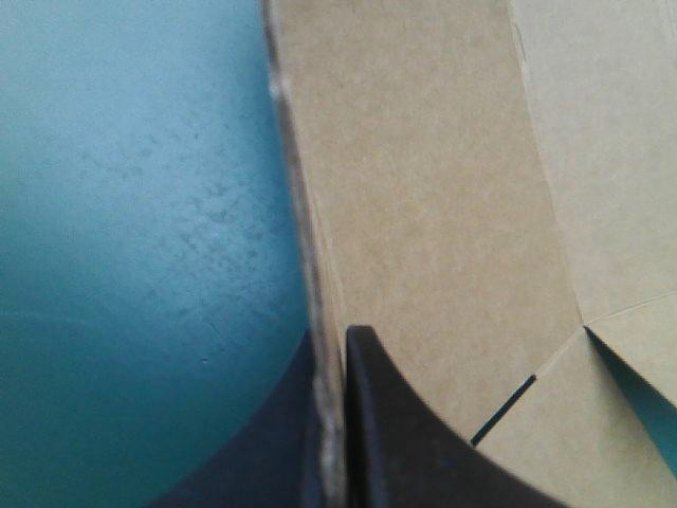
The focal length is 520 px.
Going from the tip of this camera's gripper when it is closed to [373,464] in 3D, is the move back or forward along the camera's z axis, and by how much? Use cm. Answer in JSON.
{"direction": "back", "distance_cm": 5.2}

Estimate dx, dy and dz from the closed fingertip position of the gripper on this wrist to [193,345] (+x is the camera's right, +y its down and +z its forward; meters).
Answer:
(-0.077, 0.031, 0.160)

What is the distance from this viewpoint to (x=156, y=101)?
29.5cm

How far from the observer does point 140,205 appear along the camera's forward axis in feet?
0.94

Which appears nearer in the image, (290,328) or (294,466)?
(294,466)

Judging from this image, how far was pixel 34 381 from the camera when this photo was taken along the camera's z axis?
265 mm

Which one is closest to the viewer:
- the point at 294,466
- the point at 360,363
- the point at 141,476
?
the point at 294,466

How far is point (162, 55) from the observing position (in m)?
0.30

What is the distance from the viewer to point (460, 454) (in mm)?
69

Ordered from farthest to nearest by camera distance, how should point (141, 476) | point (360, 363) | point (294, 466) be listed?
point (141, 476) → point (360, 363) → point (294, 466)

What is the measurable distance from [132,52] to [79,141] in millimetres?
59

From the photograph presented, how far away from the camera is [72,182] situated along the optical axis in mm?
282

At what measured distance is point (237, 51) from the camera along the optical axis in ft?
1.01

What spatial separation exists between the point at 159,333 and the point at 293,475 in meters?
0.23

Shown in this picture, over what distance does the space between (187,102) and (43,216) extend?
9.8 cm

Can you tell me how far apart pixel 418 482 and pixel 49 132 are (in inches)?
11.33

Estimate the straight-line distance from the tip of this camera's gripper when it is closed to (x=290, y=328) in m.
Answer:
0.17

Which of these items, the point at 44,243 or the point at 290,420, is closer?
the point at 290,420

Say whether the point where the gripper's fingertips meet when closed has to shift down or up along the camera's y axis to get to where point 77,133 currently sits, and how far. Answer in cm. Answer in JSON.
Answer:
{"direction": "up", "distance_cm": 8.3}

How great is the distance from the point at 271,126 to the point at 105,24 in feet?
0.35

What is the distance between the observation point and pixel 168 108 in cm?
29.6

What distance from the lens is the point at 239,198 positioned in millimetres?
297

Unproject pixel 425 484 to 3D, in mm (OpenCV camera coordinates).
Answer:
(11, 30, 61)

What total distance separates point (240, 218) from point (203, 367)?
3.26 inches

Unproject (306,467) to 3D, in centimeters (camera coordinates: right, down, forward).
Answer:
(-0.4, 3.0, 6.7)

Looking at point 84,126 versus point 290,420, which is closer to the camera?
point 290,420

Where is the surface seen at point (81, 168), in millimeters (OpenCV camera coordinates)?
(-136, -32, 284)
